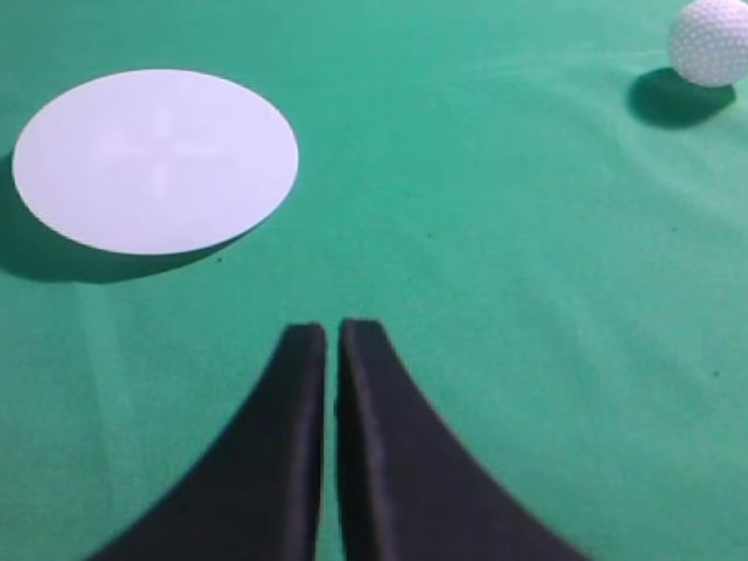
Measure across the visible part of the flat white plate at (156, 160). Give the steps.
True size ≈ 11.8 cm
Opposite edges: (12, 162), (298, 162)
Size in pixels = 298 − 12 = 286 px
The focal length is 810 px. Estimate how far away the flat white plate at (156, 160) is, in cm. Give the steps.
Distance from the camera = focal length × true size / size in pixels = 810 × 11.8 / 286 = 33.4 cm
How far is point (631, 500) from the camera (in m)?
0.228
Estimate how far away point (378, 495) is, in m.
0.075
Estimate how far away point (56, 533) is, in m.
0.231
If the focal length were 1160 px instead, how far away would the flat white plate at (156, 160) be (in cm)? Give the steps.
Distance from the camera = focal length × true size / size in pixels = 1160 × 11.8 / 286 = 47.9 cm
